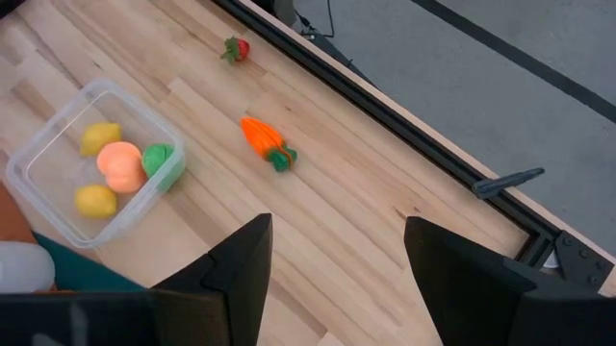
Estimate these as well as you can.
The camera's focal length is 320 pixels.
Prompt: The small red strawberry at (238, 47) relative to the end effector axis, up/down, as seen from the wrist camera in metres? Round it.
Response: 0.07 up

Prompt: tcp to the small red strawberry at (238, 47) along the approach axis, how far
Use metres. Round it. Number only.
Response: 0.40

Prompt: which way to nudge the arm for the small red strawberry at (238, 47), left or right
Response: left

